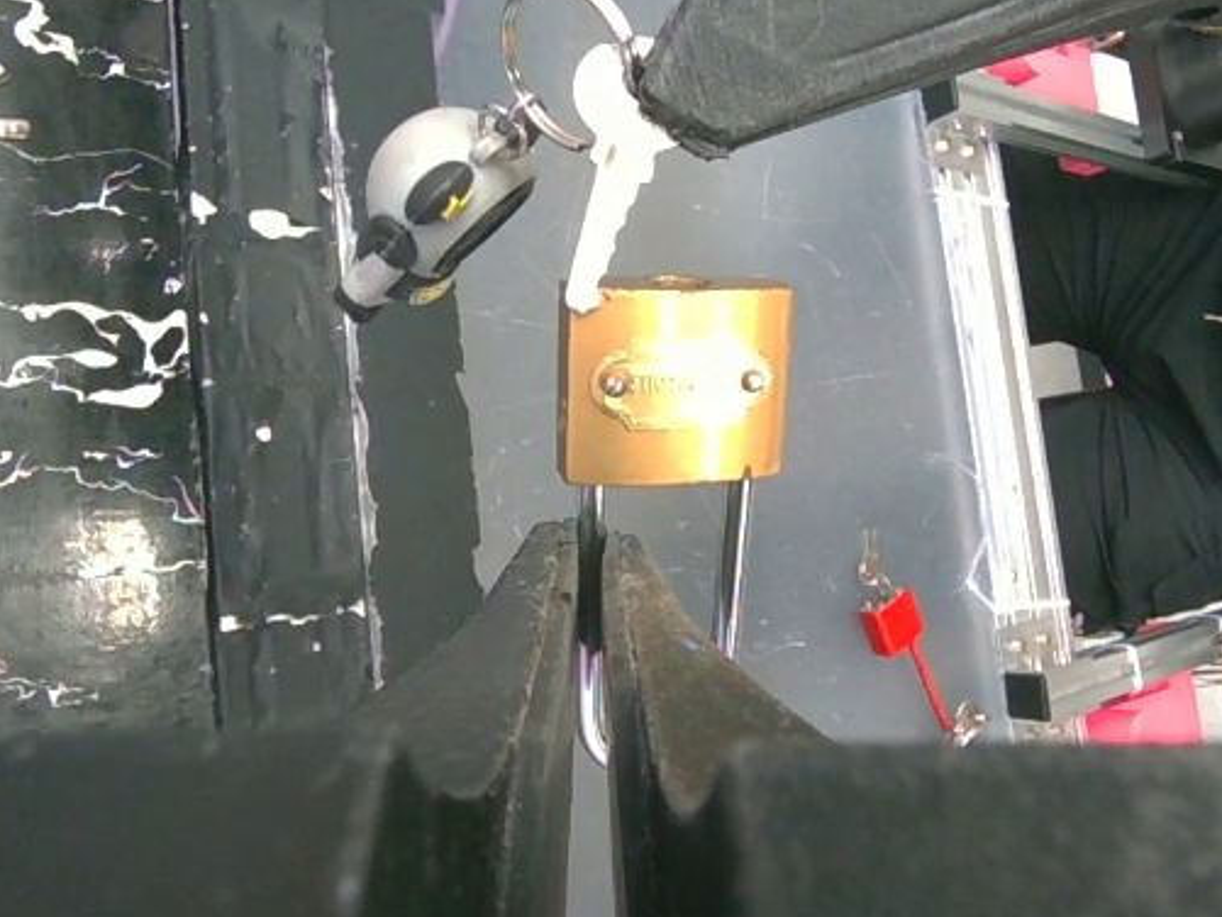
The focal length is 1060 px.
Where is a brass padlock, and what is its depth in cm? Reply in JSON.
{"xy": [676, 354], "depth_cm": 13.1}
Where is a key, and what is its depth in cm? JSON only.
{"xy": [625, 149], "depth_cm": 12.8}
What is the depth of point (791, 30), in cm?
12.2
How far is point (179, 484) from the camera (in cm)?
41.0
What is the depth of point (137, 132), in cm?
42.1
